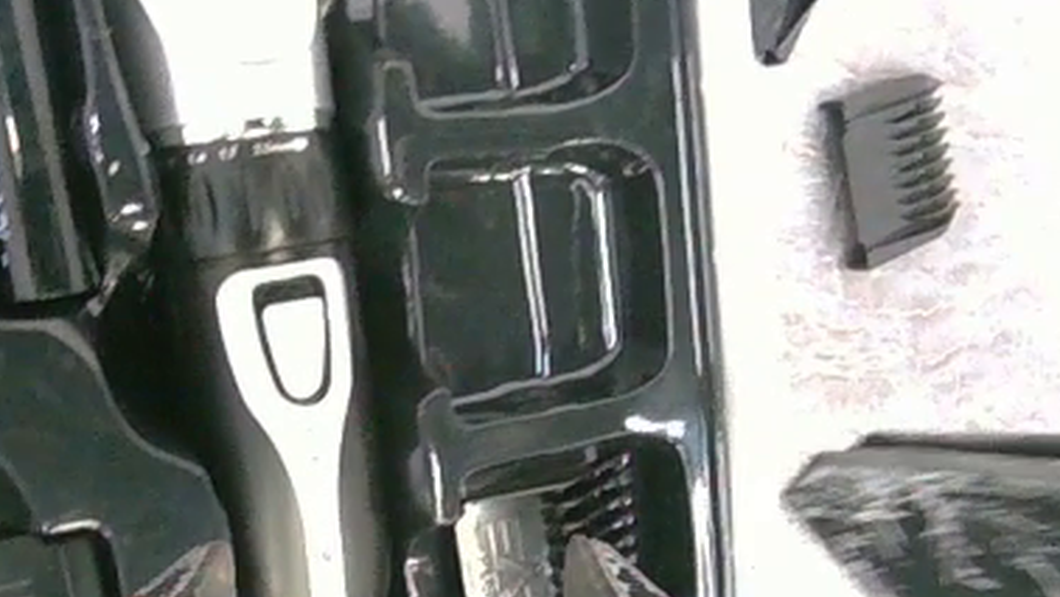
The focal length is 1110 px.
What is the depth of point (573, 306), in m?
0.228
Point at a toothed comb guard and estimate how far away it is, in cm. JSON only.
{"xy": [890, 121], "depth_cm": 32.0}
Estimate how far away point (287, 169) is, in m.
0.193
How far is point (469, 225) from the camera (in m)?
0.214
